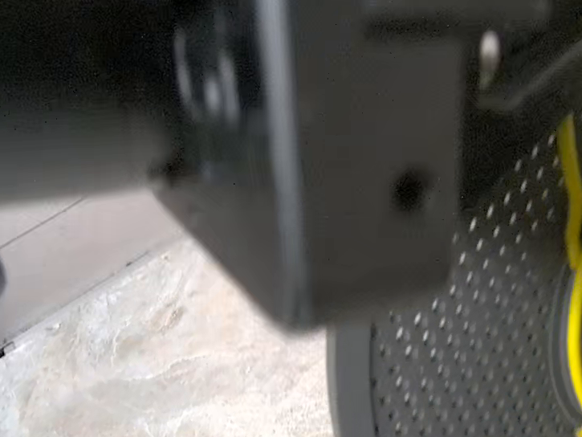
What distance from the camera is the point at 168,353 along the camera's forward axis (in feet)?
1.643

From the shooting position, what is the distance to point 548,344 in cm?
11.7

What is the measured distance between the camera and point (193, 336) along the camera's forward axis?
506mm

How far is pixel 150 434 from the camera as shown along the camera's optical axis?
45.3 centimetres

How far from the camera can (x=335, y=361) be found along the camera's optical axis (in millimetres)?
97

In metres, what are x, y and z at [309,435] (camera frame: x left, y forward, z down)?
(-0.015, 0.415, 0.163)

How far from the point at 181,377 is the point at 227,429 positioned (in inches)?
2.65

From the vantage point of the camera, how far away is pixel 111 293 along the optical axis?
565 millimetres

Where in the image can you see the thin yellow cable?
(578, 296)

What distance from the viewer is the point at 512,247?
0.108m

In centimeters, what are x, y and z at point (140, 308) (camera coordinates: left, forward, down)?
(13.6, 54.3, 8.4)

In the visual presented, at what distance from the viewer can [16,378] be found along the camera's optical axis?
52.5 cm
